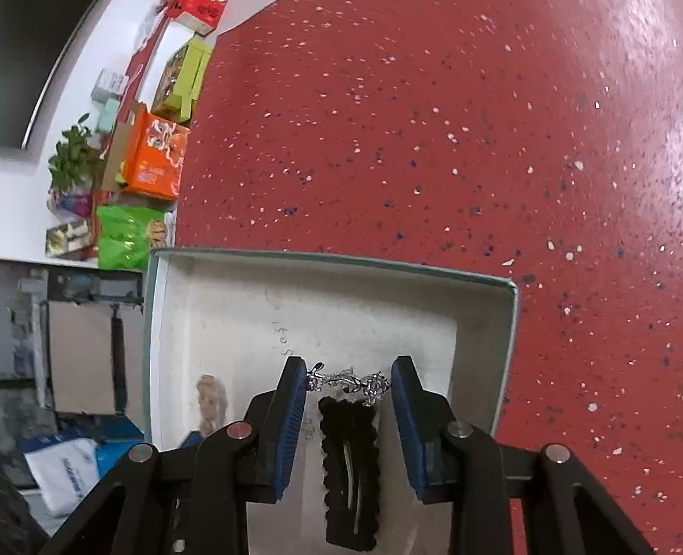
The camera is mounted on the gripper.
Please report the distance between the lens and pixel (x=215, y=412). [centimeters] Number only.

19.5

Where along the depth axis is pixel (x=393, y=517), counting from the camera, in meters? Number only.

0.127

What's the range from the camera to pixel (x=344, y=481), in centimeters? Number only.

13.5

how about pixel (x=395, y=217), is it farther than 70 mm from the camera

Yep

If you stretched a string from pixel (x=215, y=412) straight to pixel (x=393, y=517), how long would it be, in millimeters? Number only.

130

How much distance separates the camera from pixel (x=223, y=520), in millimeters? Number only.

45

